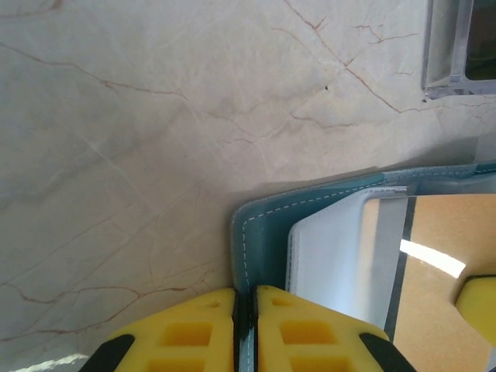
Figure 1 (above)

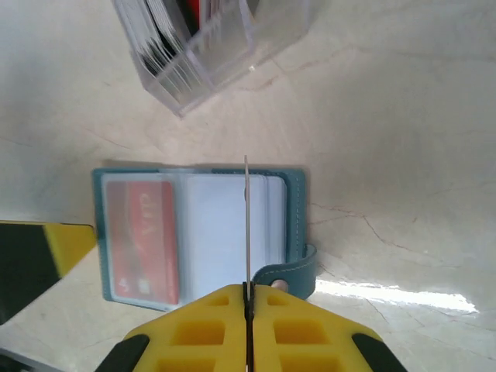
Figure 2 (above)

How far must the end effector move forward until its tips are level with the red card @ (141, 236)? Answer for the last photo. 11cm
